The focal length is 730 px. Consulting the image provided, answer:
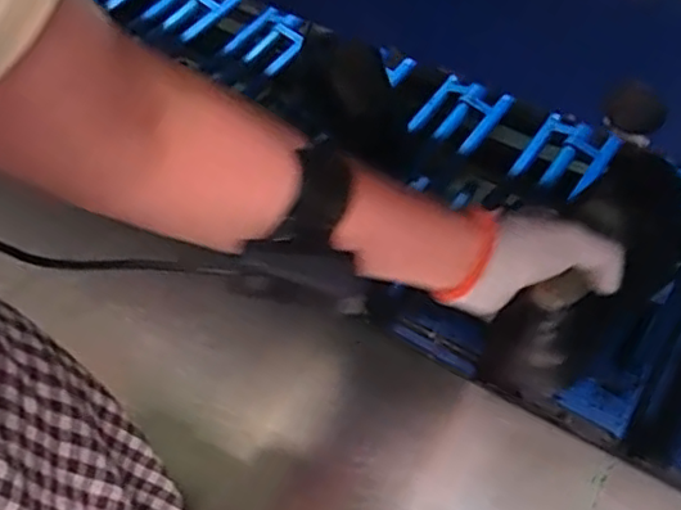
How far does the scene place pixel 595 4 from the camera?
0.28 m

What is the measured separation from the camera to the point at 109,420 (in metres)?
0.52

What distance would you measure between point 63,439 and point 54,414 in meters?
0.01

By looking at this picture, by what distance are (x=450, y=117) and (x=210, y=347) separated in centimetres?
40.2

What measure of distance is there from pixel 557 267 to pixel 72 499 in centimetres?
32.8

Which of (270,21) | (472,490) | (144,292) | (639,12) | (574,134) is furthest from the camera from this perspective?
(270,21)

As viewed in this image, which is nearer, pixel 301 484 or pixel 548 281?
pixel 548 281

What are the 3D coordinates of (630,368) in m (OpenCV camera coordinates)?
(0.263, 0.103, 0.635)

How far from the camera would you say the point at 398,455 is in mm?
586

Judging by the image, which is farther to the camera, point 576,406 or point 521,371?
point 576,406

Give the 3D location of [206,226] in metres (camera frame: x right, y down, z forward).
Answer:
(-0.071, -0.014, 0.405)

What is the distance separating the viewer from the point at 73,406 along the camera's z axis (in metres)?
0.45

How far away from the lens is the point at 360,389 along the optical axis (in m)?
0.63

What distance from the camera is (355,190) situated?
432 mm

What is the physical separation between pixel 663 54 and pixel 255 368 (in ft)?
1.52

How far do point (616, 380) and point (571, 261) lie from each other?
0.669 ft

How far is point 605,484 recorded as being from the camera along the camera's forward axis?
0.55 metres

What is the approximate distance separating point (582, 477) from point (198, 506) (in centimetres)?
30.7

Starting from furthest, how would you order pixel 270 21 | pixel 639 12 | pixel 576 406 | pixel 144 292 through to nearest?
pixel 270 21 > pixel 144 292 > pixel 576 406 > pixel 639 12

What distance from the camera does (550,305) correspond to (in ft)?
1.60

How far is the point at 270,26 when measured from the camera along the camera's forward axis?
3.273 ft

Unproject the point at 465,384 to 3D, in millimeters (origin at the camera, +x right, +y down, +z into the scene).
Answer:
(109, 112, 618)

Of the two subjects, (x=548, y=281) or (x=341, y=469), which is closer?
(x=548, y=281)
